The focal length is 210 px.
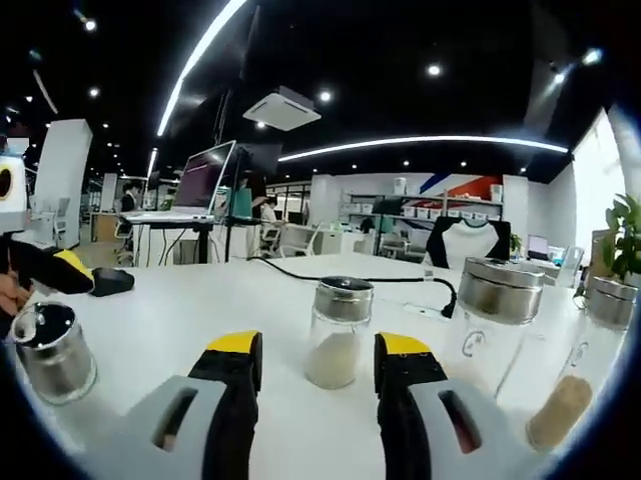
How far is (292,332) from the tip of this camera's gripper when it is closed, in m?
0.128

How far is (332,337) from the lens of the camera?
0.459 ft

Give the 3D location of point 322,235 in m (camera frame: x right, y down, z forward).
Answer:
(0.060, -0.071, 3.512)

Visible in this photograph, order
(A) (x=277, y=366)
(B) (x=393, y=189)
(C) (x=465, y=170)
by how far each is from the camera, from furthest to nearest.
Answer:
(B) (x=393, y=189) > (C) (x=465, y=170) > (A) (x=277, y=366)

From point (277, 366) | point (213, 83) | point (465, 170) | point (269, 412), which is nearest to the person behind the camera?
point (269, 412)

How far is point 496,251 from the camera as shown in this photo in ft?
2.233

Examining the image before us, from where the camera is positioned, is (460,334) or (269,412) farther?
(269,412)

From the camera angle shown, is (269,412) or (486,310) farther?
(269,412)

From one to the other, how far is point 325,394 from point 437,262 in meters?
0.983

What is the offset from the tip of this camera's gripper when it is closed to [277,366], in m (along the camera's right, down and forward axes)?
(-0.048, 0.061, 0.038)

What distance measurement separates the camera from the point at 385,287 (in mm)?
468

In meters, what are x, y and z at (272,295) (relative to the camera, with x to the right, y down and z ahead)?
(-0.079, 0.097, 0.355)

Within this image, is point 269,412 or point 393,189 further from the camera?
point 393,189

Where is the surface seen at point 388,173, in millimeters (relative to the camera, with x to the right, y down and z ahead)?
(1810, -1725, 5099)

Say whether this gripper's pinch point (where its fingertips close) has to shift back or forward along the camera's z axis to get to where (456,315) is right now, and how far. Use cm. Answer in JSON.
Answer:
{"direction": "back", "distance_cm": 3.5}

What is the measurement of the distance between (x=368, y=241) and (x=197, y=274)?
12.683ft

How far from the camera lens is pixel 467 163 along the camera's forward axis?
3.864 meters

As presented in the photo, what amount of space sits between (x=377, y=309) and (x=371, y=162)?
17.832ft

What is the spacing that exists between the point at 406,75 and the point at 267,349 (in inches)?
123.87

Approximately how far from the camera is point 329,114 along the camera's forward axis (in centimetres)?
337.7

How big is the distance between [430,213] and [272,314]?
16.048 ft

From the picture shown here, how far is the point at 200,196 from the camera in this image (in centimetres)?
57.0

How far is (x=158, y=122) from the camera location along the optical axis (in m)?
2.912

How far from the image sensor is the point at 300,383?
14.7cm

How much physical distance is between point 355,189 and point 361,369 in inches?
215.73

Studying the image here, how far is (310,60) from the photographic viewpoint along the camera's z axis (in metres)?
1.973

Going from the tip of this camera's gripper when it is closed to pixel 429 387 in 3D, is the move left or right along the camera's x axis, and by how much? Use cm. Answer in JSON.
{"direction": "right", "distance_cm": 2.5}
